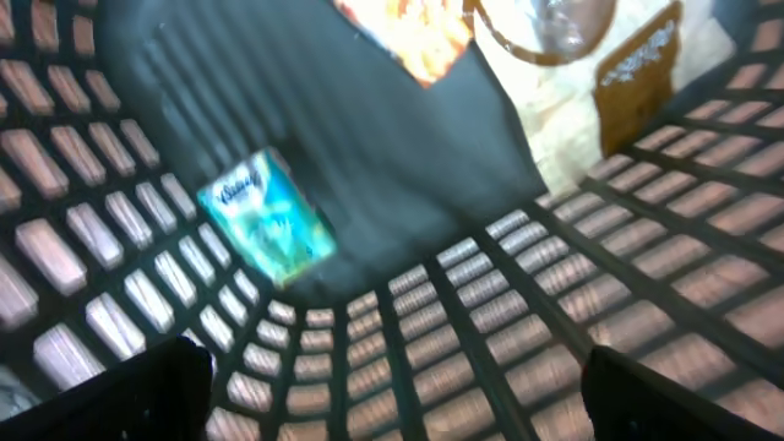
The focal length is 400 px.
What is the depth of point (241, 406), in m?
0.152
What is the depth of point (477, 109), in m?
0.253
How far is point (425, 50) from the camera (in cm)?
24.1
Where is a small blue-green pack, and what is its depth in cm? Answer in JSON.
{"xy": [254, 202], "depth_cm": 23.2}
